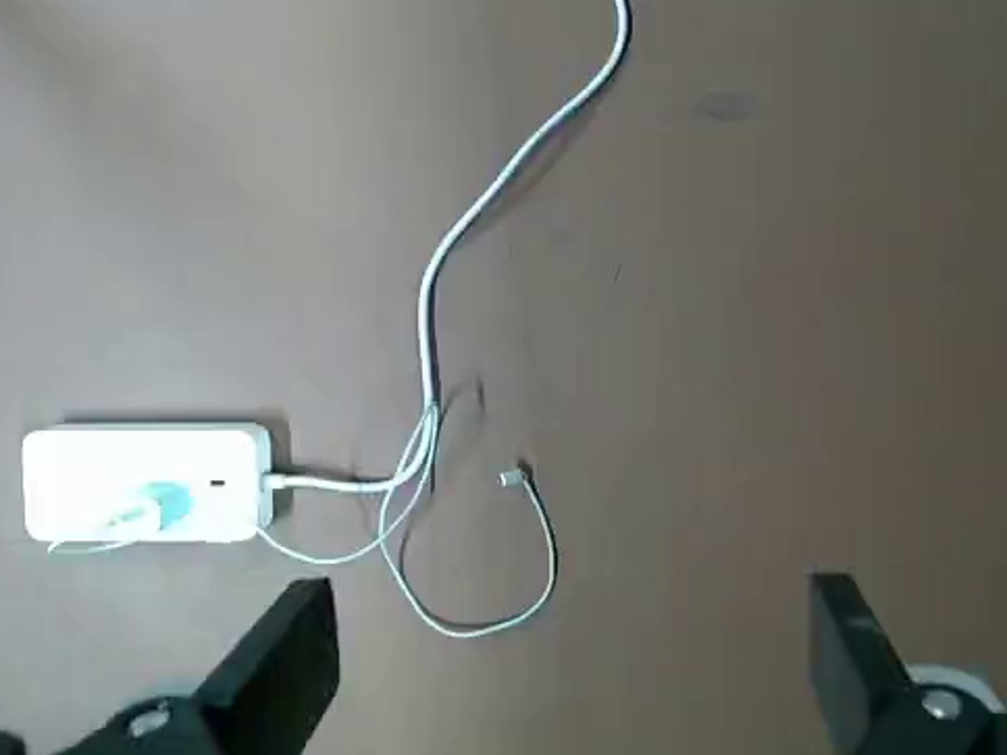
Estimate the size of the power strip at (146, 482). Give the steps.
Real size ≈ 18.8 cm
Endpoints: (23, 485), (265, 481)
Size in the image = √((265 − 23)² + (485 − 481)²) = 242 px
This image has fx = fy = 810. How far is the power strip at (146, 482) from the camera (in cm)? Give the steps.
Depth = focal length × real size ÷ size in the image = 810 × 18.8 ÷ 242 = 62.9 cm
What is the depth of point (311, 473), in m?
0.644
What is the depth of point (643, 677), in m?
0.652
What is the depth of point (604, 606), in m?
0.649
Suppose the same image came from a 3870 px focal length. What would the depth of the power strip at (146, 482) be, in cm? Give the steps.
Depth = focal length × real size ÷ size in the image = 3870 × 18.8 ÷ 242 = 300.6 cm
